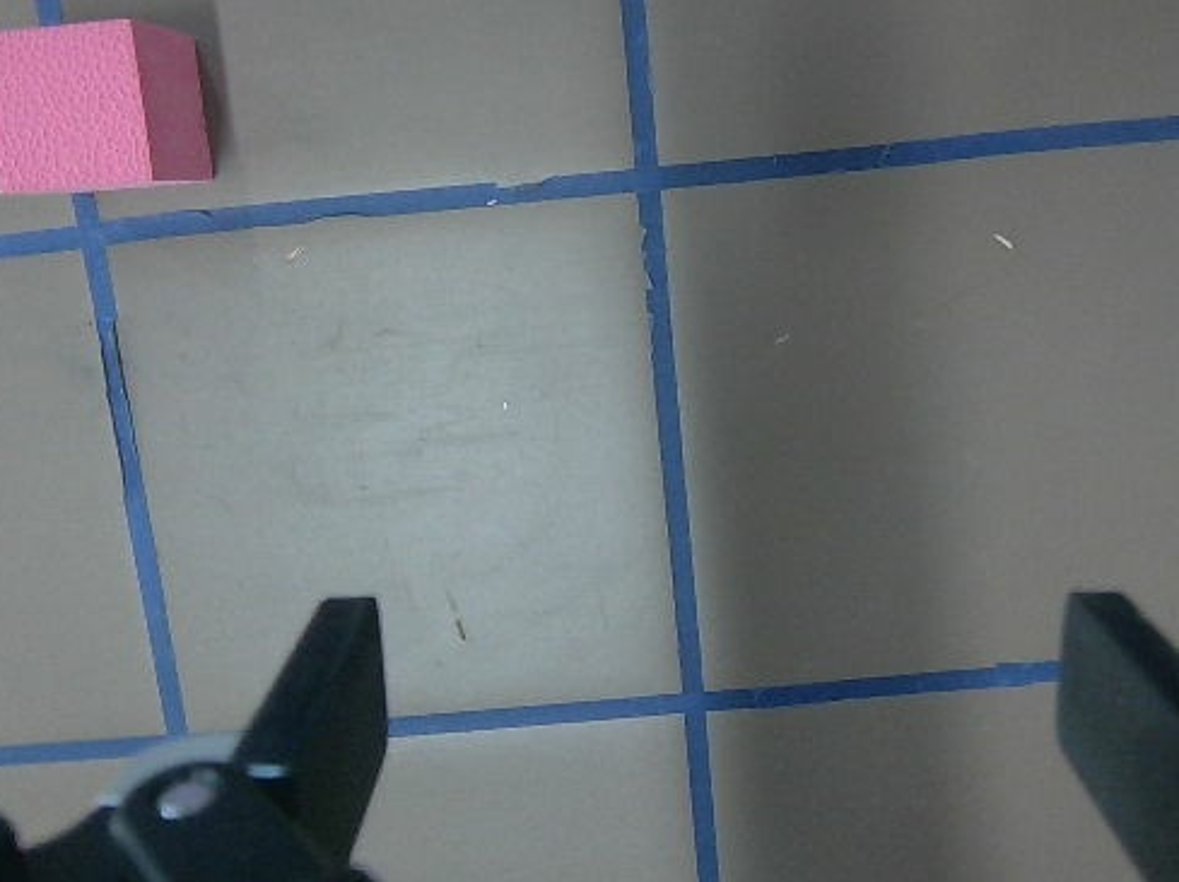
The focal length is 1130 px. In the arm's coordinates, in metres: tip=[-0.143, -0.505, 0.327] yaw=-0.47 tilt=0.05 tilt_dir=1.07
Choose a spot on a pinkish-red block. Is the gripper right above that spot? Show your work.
Pinkish-red block: pixel (92, 104)
Going straight down, the gripper lands at: (683, 313)
Offset right in the picture ~ -0.216 m
Offset up in the picture ~ 0.089 m
Picture right, in the arm's axes = (cos(yaw), sin(yaw)) = (cos(-0.47), sin(-0.47)) = (0.892, -0.453)
Picture up, in the arm's axes = (-sin(yaw), cos(yaw)) = (0.453, 0.892)
Move = offset right * picture right + offset up * picture up = -0.216 * (0.892, -0.453) + 0.089 * (0.453, 0.892) = (-0.152, 0.177) m
Target = tip + move = (-0.143, -0.505) + (-0.152, 0.177) = (-0.295, -0.328) m
Distance to move = sqrt((-0.152)**2 + 0.177**2) = 0.233 m
Lined up (within 0.02 m)? 0.233 >= 0.02, so no
